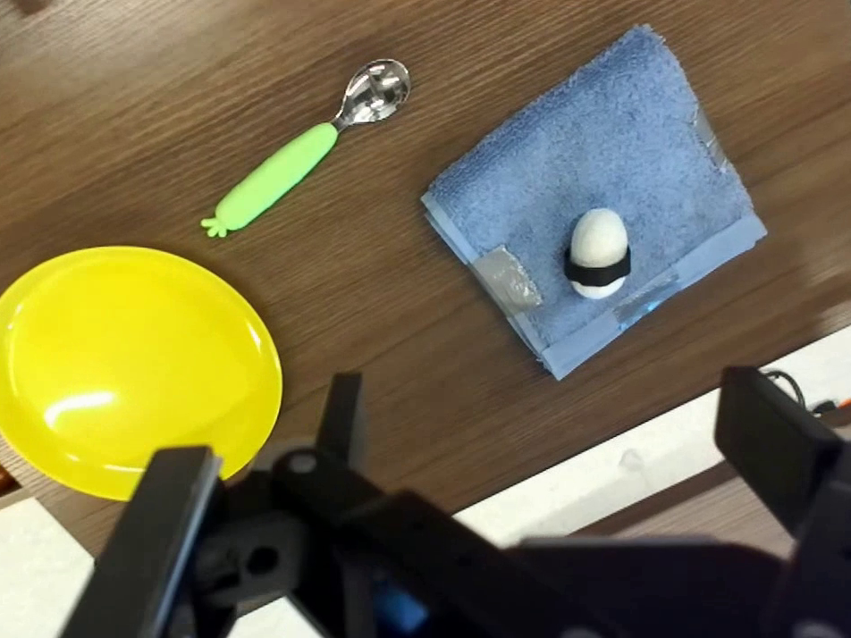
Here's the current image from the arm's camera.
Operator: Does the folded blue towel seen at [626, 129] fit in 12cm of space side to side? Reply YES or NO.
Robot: NO
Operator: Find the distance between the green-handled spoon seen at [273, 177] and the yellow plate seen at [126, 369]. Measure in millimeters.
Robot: 168mm
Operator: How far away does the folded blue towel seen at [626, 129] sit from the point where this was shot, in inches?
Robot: 15.6in
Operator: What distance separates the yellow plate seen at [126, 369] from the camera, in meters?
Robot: 0.436m
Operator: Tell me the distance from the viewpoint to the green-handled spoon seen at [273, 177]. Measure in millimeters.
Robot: 387mm
